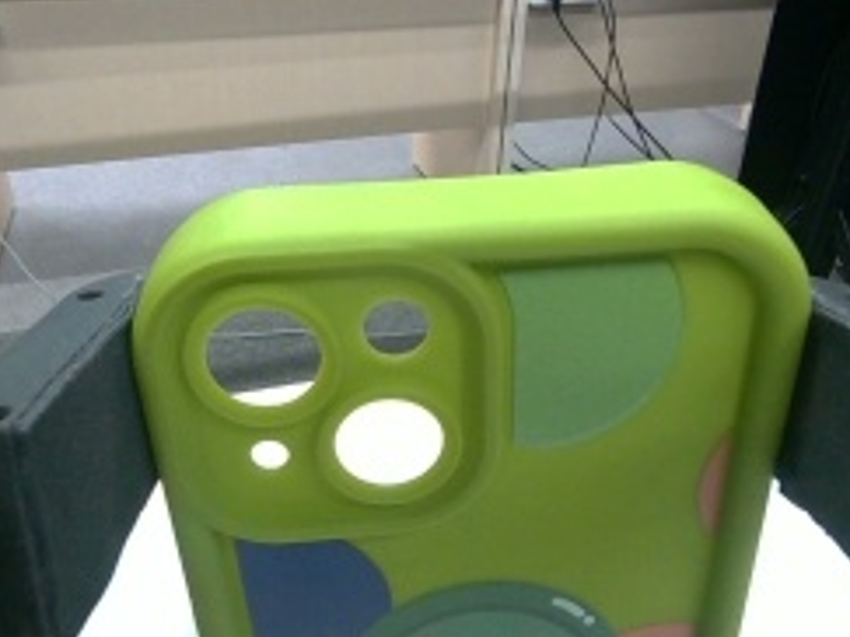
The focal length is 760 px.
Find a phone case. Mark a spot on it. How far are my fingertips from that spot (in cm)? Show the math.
Where the fingertips would meet: at (461, 310), depth: about 11.4 cm
Phone case: at (466, 512), depth: about 9.4 cm
Ahead = object depth - fingertip depth = 9.4 - 11.4 = -2.0 cm
Right of the fingertips: about -0.1 cm
Down from the fingertips: about 2.4 cm
Total distance = sqrt(ahead^2 + right^2 + down^2) = sqrt((-2.0)^2 + (-0.1)^2 + 2.4^2) = 3.1 cm
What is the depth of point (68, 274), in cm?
180.8
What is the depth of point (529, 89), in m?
1.695
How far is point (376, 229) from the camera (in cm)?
8.2
